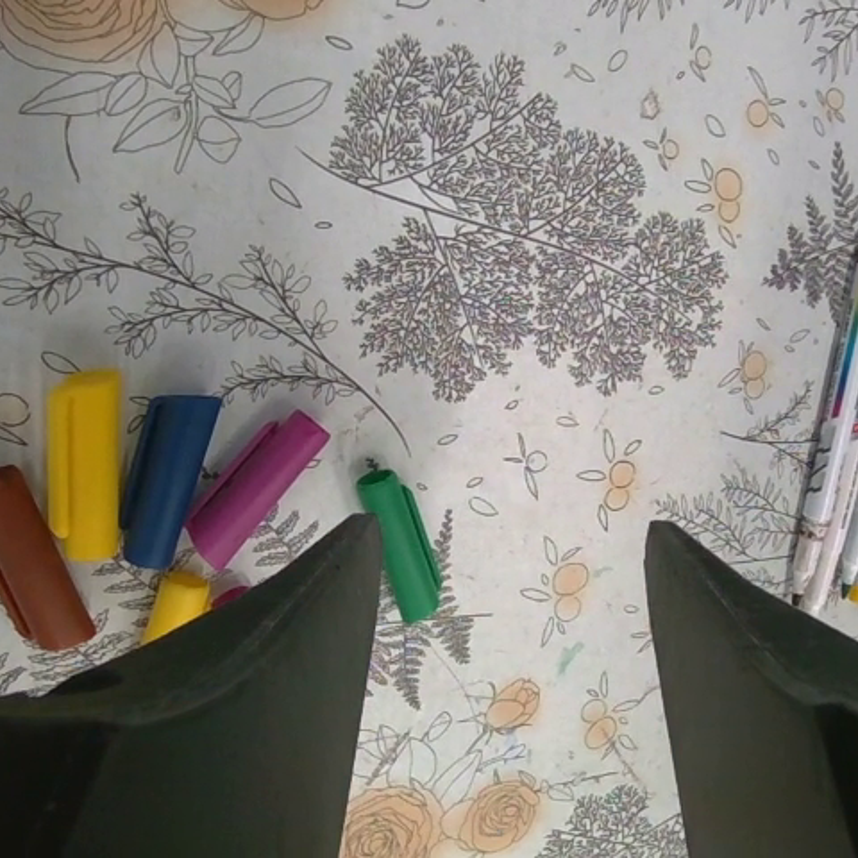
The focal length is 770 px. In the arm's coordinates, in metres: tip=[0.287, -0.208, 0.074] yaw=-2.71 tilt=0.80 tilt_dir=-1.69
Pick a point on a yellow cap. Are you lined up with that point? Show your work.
Yellow cap: at (86, 397)
Going straight down, the gripper lands at: (401, 459)
Error right in the image: about -0.071 m
Error up in the image: about 0.024 m
Image right, in the arm's axes = (cos(yaw), sin(yaw)) = (cos(-2.71), sin(-2.71)) = (-0.908, -0.418)
Image up, in the arm's axes = (-sin(yaw), cos(yaw)) = (0.418, -0.908)
Move = error right * image right + error up * image up = -0.071 * (-0.908, -0.418) + 0.024 * (0.418, -0.908) = (0.074, 0.008) m
Target = tip + move = (0.287, -0.208) + (0.074, 0.008) = (0.361, -0.200) m
Distance to move = sqrt(0.074^2 + 0.008^2) = 0.074 m
Lined up (within 0.02 m)? 0.074 >= 0.02, so no
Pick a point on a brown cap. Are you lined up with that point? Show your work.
Brown cap: at (6, 531)
Going straight down, the gripper lands at: (401, 459)
Error right in the image: about -0.090 m
Error up in the image: about -0.004 m
Image right, in the arm's axes = (cos(yaw), sin(yaw)) = (cos(-2.71), sin(-2.71)) = (-0.908, -0.418)
Image up, in the arm's axes = (-sin(yaw), cos(yaw)) = (0.418, -0.908)
Move = error right * image right + error up * image up = -0.090 * (-0.908, -0.418) + (-0.004) * (0.418, -0.908) = (0.080, 0.041) m
Target = tip + move = (0.287, -0.208) + (0.080, 0.041) = (0.367, -0.167) m
Distance to move = sqrt(0.080^2 + 0.041^2) = 0.090 m
Lined up (within 0.02 m)? 0.090 >= 0.02, so no
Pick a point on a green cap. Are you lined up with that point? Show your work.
Green cap: at (412, 563)
Going straight down, the gripper lands at: (401, 459)
Error right in the image: about -0.001 m
Error up in the image: about -0.027 m
Image right, in the arm's axes = (cos(yaw), sin(yaw)) = (cos(-2.71), sin(-2.71)) = (-0.908, -0.418)
Image up, in the arm's axes = (-sin(yaw), cos(yaw)) = (0.418, -0.908)
Move = error right * image right + error up * image up = -0.001 * (-0.908, -0.418) + (-0.027) * (0.418, -0.908) = (-0.010, 0.025) m
Target = tip + move = (0.287, -0.208) + (-0.010, 0.025) = (0.277, -0.183) m
Distance to move = sqrt((-0.010)^2 + 0.025^2) = 0.027 m
Lined up (within 0.02 m)? 0.027 >= 0.02, so no
